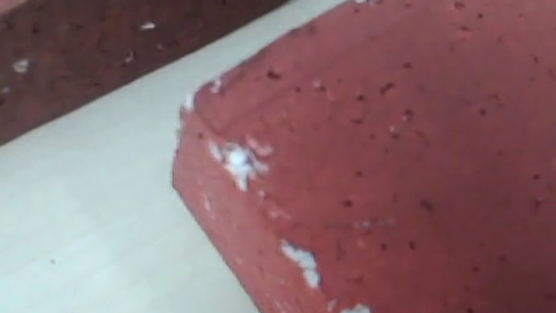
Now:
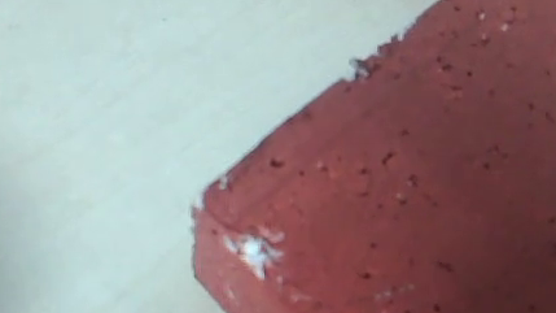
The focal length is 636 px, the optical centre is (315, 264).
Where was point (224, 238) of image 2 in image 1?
moved
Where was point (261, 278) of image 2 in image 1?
moved
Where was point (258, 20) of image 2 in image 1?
out of view
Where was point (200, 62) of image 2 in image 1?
out of view
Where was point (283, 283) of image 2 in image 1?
moved
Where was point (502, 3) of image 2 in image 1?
out of view
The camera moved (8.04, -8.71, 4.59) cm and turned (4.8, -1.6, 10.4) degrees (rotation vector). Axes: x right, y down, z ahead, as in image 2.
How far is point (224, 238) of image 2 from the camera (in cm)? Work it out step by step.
Same point in image 1: it moved, so can't triangulate
Estimated depth ≈ 10.7 cm
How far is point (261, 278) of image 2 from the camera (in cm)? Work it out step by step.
Same point in image 1: it moved, so can't triangulate
Estimated depth ≈ 10.5 cm
